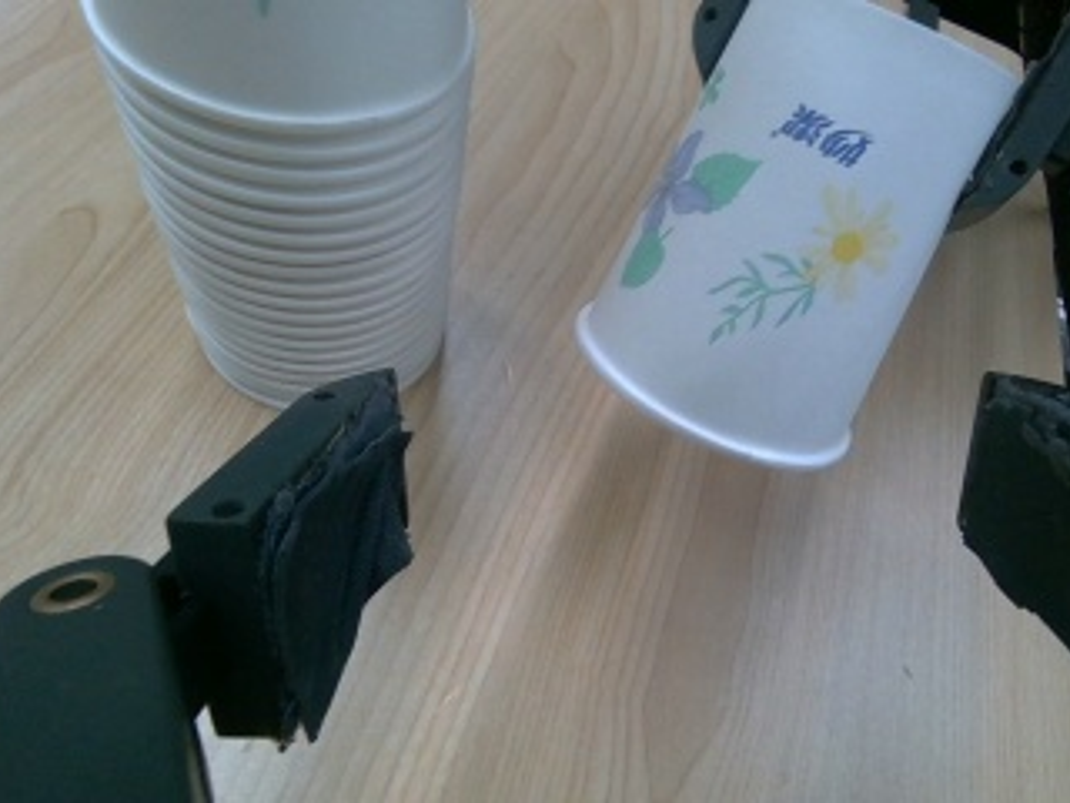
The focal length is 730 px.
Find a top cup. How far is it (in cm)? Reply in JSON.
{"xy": [279, 65], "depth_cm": 12.1}
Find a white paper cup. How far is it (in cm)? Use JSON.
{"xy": [737, 326], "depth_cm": 13.5}
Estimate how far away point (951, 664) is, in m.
0.216
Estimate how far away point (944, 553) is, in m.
0.237
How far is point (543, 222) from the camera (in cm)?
27.1
